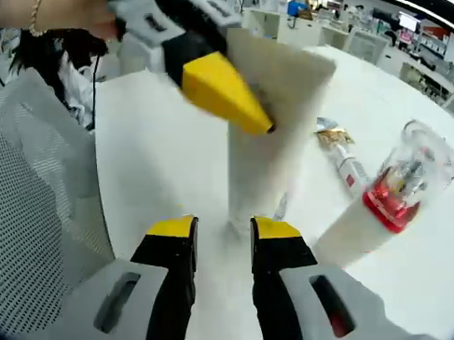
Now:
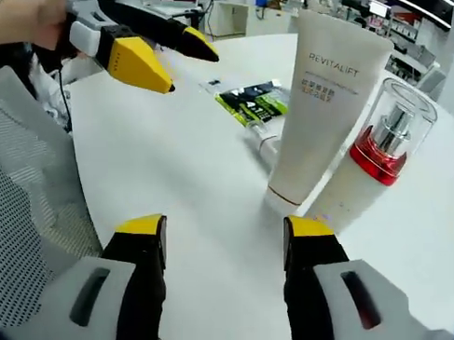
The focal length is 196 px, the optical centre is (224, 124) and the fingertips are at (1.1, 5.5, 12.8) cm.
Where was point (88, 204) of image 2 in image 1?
[103, 208]
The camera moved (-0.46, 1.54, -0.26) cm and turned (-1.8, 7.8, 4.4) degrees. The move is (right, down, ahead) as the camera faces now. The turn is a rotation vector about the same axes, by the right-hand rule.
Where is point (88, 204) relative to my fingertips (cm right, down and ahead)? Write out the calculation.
Match in image 1: (103, 208)
Lens distortion: too large to triangulate
Estimated depth ≈ 17.8 cm
Right of the camera ≈ -16.4 cm
Down from the camera ≈ 9.5 cm
Offset = (right, down, depth) - fingertips = (-16.4, 9.5, 17.8) - (1.1, 5.5, 12.8) = (-17.5, 4.0, 5.0) cm
Between the fingers? no
